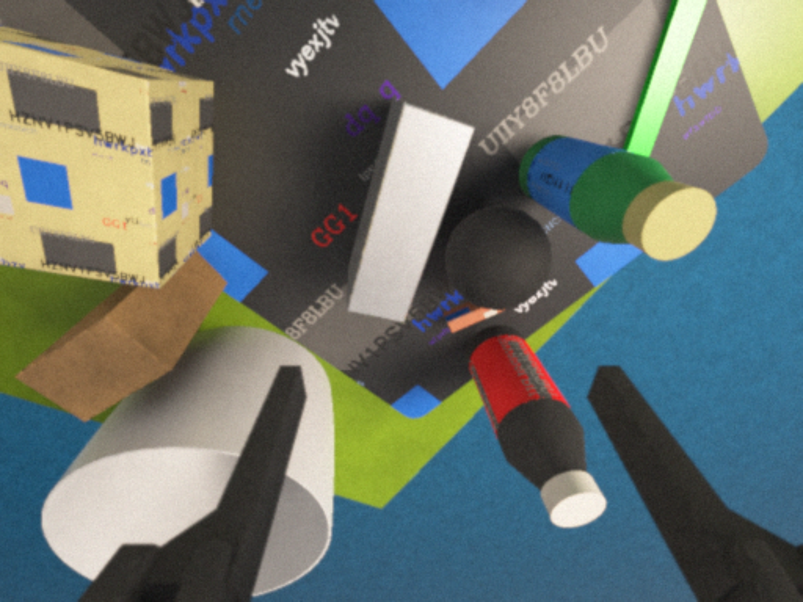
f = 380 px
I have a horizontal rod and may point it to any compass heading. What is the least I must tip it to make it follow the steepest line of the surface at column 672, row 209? Approximately 0 deg.
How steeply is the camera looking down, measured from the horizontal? Approximately 60 deg.
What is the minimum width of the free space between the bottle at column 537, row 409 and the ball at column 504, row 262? Approximately 43 mm.
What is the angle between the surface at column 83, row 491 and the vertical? Approximately 1 deg.
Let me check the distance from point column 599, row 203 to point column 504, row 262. Approximately 57 mm.
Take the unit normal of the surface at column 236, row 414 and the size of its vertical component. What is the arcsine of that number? Approximately 1 deg.
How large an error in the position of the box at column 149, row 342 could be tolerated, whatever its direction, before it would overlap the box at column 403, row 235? Approximately 86 mm.
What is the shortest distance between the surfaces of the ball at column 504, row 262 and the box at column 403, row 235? Approximately 20 mm.
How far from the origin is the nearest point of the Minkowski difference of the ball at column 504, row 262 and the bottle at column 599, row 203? Approximately 9 mm.
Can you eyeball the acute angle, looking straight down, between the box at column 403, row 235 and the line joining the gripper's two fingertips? Approximately 73 deg.
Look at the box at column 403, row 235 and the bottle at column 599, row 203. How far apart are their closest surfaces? Approximately 57 mm.
